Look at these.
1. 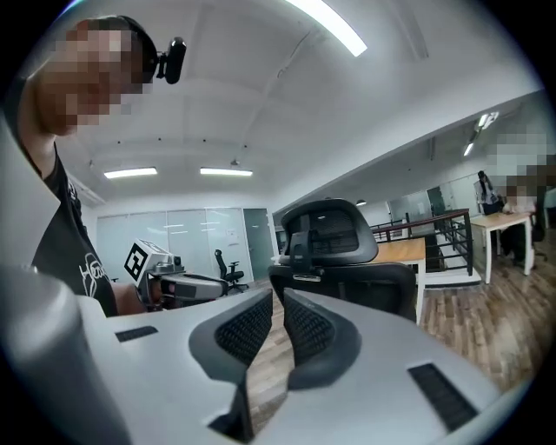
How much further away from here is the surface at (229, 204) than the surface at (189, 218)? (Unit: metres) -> Approximately 0.70 metres
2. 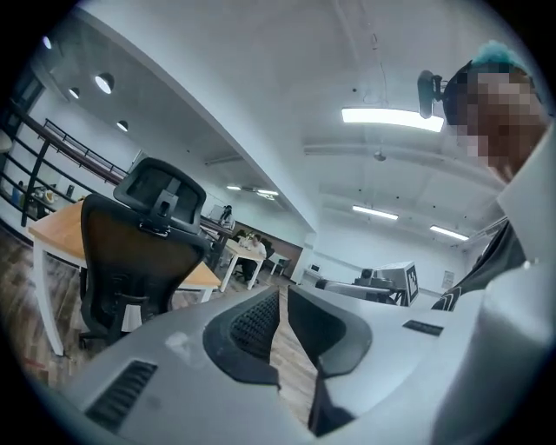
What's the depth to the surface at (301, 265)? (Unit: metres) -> Approximately 4.64 metres
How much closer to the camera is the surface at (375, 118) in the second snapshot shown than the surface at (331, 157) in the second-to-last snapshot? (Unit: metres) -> 1.49 metres
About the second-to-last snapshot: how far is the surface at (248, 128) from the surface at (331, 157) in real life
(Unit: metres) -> Approximately 1.95 metres
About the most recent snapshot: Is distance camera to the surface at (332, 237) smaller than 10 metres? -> Yes
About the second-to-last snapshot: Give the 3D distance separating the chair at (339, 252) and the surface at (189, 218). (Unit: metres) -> Approximately 3.77 metres
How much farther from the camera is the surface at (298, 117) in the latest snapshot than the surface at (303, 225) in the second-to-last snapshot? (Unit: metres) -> 1.82 metres
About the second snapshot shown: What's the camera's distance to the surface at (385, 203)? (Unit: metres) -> Approximately 3.23 metres
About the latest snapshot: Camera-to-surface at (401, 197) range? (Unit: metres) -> Approximately 2.70 metres
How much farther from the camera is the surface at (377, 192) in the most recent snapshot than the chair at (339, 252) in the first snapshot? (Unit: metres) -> 2.72 metres
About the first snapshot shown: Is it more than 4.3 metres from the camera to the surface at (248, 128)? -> No
